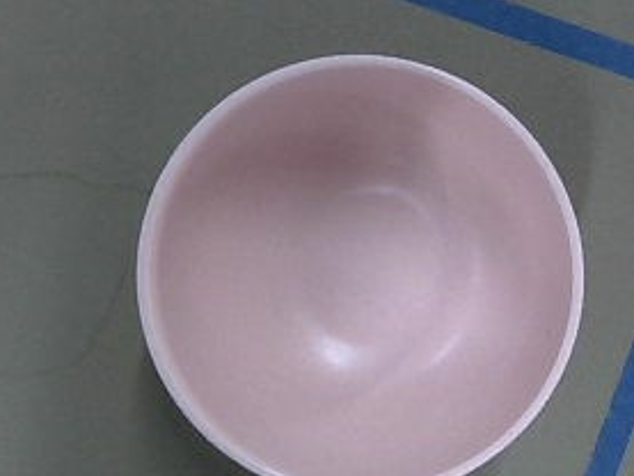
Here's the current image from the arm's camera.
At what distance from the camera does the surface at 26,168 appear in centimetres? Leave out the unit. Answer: 35.1
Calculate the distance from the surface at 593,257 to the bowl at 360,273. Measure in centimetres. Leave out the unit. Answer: 7.7
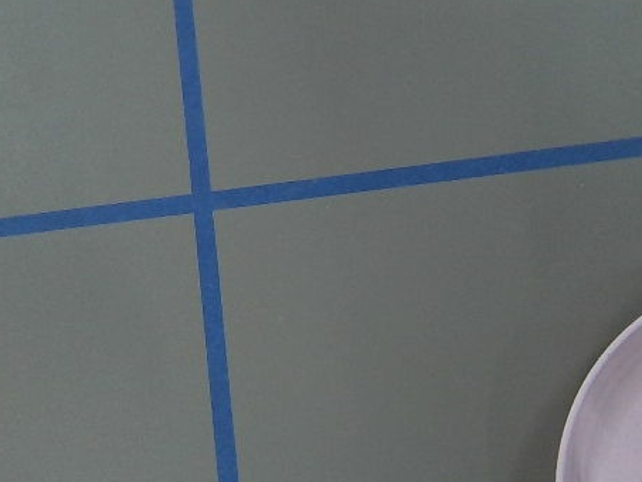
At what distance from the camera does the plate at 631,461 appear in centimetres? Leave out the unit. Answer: 30.3
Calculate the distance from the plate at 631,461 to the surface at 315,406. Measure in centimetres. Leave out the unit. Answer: 15.5
